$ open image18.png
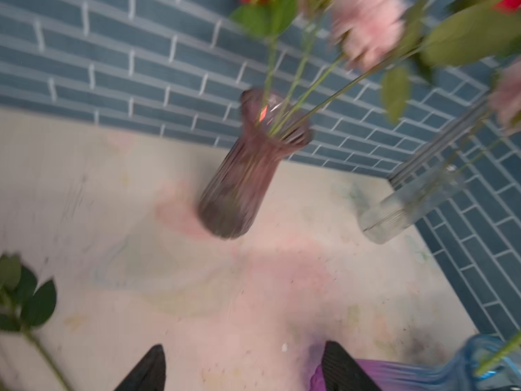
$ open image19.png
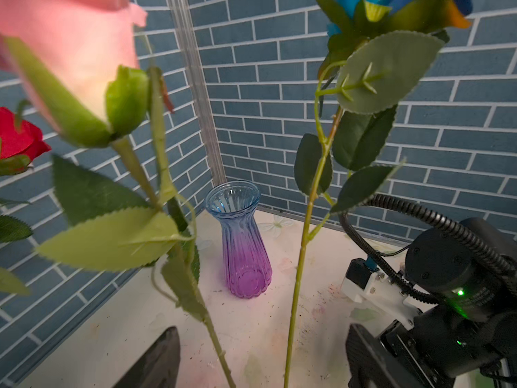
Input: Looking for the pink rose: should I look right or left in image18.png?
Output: right
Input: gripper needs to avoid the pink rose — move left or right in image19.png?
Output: right
